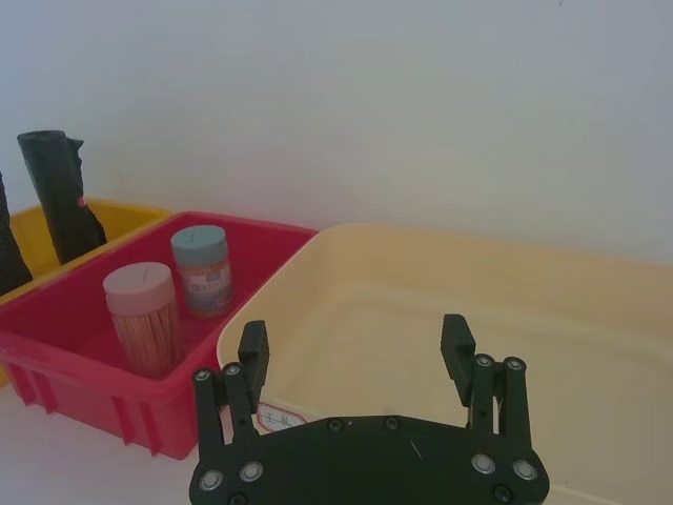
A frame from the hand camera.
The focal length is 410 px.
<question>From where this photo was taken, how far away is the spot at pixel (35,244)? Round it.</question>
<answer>49 centimeters, roughly.</answer>
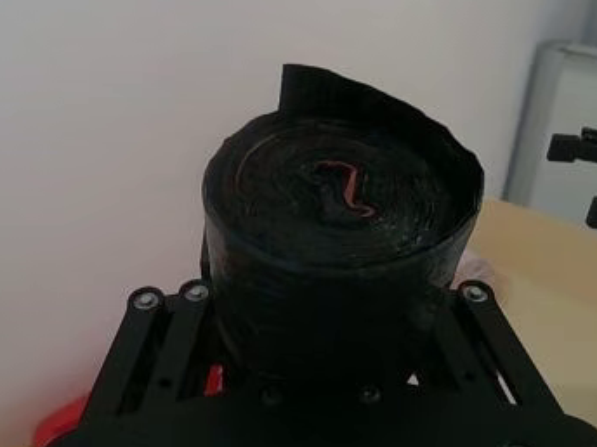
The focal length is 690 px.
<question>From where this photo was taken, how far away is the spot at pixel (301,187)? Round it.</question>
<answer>13 centimeters, roughly.</answer>
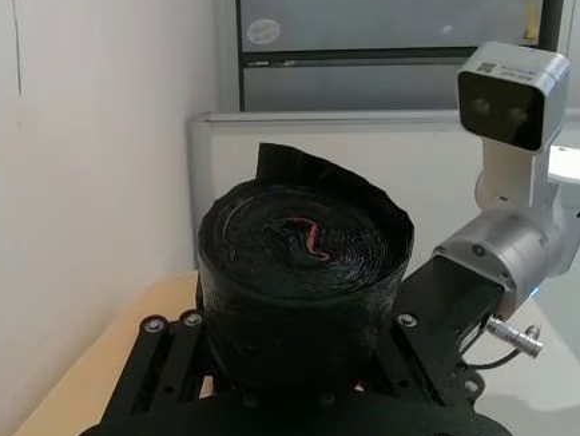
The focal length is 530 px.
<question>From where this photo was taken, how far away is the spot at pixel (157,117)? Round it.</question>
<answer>72 centimeters, roughly.</answer>
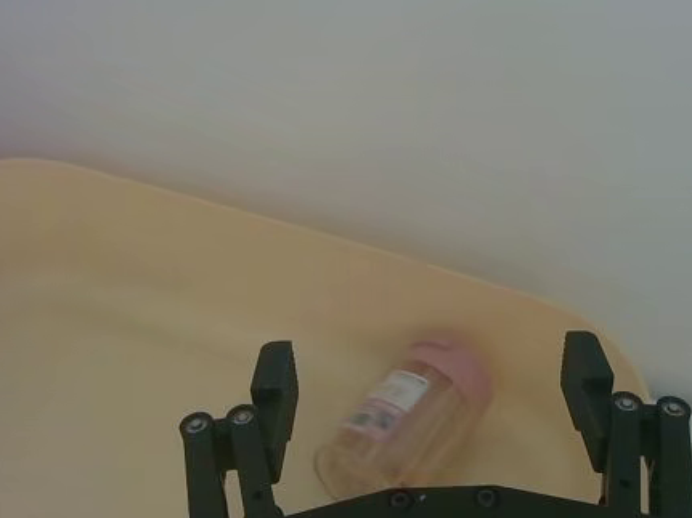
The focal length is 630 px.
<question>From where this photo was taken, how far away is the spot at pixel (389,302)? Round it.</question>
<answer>30 centimeters, roughly.</answer>
